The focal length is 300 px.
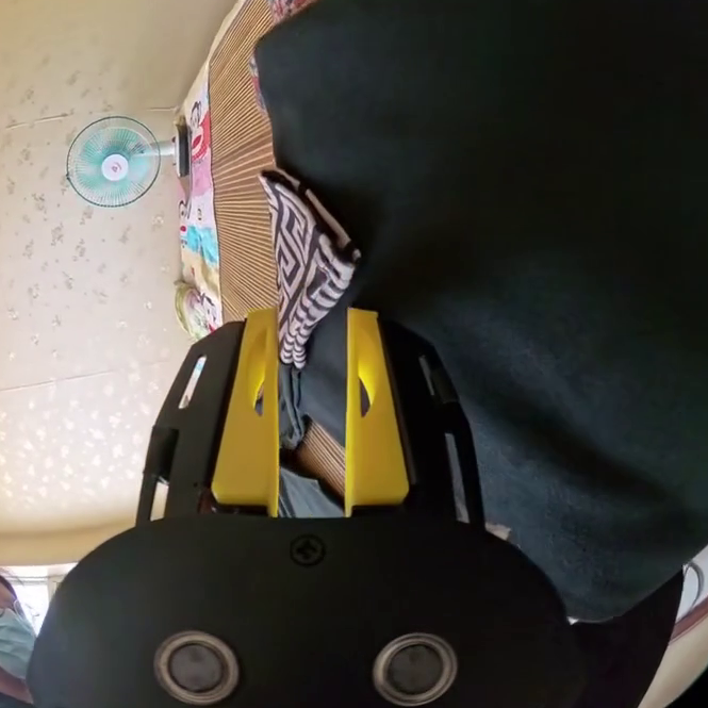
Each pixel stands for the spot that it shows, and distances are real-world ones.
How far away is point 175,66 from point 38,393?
2.059m

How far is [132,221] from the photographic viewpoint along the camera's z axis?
3.814 feet

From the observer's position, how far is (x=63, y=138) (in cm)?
73.9

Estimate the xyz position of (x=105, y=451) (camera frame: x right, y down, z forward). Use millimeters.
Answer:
(-1652, 733, 1540)

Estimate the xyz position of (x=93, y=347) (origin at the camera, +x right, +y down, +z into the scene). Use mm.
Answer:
(-1460, 2, 1274)

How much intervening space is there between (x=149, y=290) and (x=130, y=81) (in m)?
1.177

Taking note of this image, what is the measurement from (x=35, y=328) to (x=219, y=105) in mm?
1580

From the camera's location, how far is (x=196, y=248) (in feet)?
3.611

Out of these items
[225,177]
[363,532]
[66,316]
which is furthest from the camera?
[66,316]

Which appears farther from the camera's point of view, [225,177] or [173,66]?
[173,66]

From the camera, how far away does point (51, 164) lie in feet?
2.489

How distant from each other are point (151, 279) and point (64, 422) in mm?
1126

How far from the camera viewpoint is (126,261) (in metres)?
1.224

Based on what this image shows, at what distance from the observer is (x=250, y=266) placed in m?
0.565

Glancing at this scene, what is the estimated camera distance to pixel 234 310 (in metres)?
0.746

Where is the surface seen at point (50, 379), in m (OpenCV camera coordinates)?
(-1.740, 0.211, 1.157)

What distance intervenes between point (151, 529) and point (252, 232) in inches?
22.23

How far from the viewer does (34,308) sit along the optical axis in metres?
0.978

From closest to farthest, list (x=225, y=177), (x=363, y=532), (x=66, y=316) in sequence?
(x=363, y=532) → (x=225, y=177) → (x=66, y=316)

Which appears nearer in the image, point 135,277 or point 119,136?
point 119,136

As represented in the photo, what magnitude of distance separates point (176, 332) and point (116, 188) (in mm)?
904

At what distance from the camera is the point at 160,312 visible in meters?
1.454

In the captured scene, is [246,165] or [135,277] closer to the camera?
[246,165]
